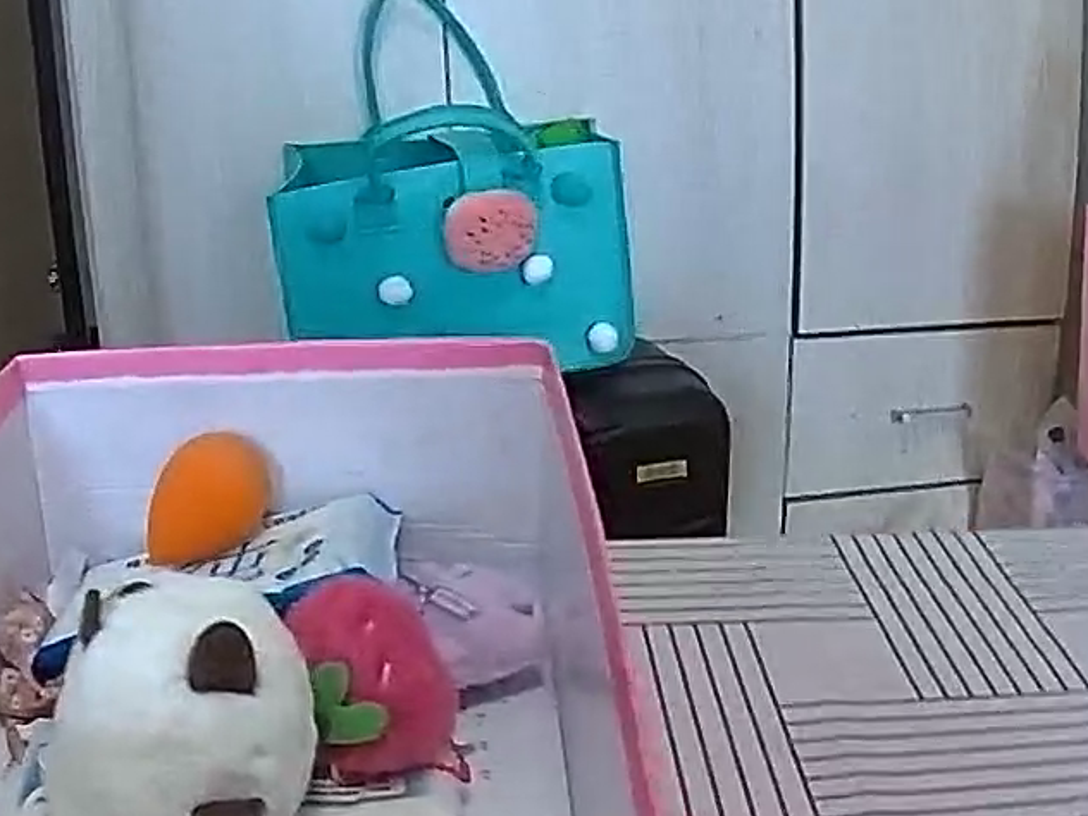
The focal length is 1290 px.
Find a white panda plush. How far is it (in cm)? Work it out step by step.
Pixel: (176, 737)
Edge pixels: (57, 707), (312, 707)
Size in the image = 312 - 57 = 255 px
True size ~ 6.4 cm
Distance = focal length * true size / size in the image = 1290 * 6.4 / 255 = 32.4 cm
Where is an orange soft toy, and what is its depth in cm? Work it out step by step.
Pixel: (204, 493)
Edge pixels: (148, 500), (272, 500)
Size in the image = 272 - 148 = 124 px
True size ~ 4.6 cm
Distance = focal length * true size / size in the image = 1290 * 4.6 / 124 = 47.9 cm
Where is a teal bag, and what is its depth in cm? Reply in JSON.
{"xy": [448, 229], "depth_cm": 102.3}
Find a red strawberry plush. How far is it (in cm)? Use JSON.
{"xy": [384, 682], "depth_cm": 36.3}
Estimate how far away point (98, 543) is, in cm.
50.3
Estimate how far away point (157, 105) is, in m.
1.15
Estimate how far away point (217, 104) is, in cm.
115.3
